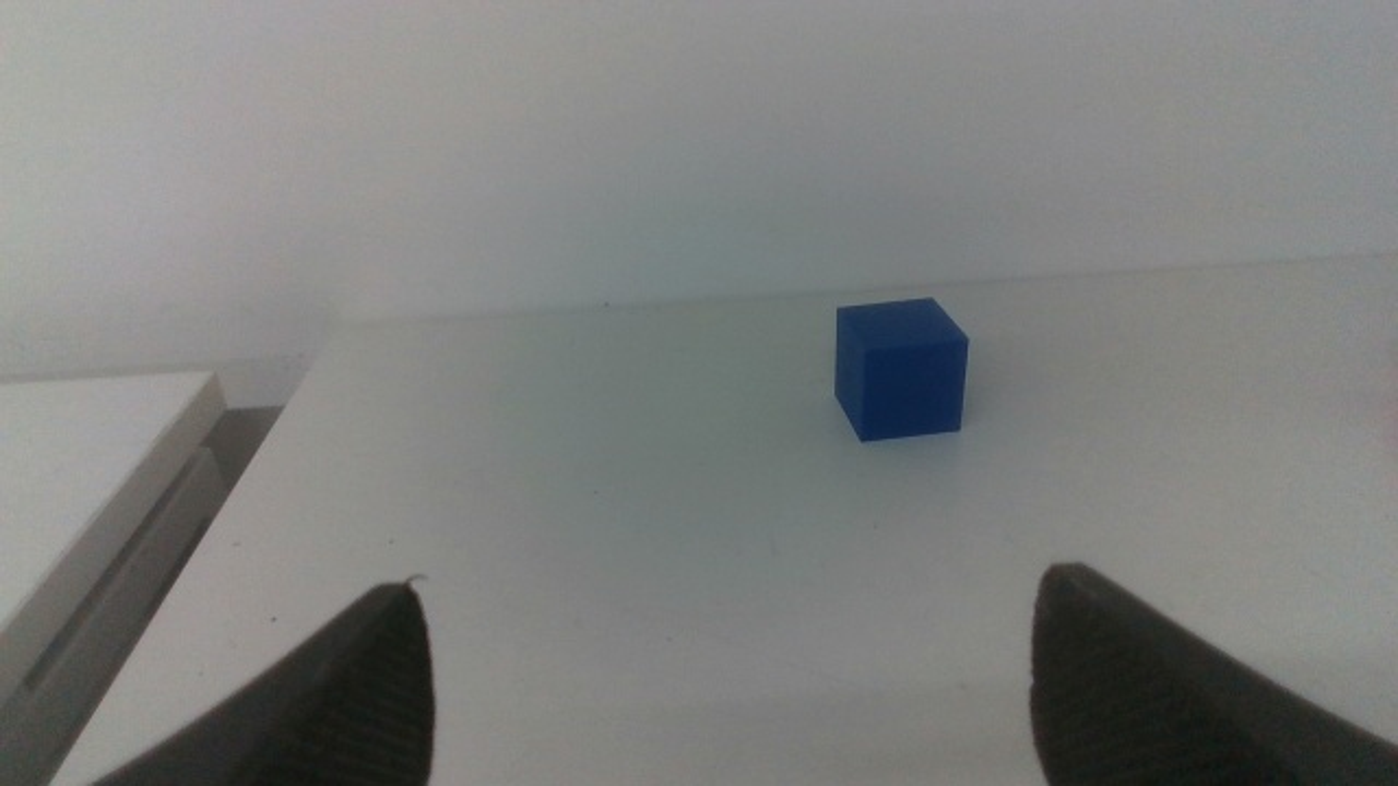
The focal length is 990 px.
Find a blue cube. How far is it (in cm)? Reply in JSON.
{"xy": [901, 341], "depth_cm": 45.5}
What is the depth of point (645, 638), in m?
0.363
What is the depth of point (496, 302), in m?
0.622
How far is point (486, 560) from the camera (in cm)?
40.7
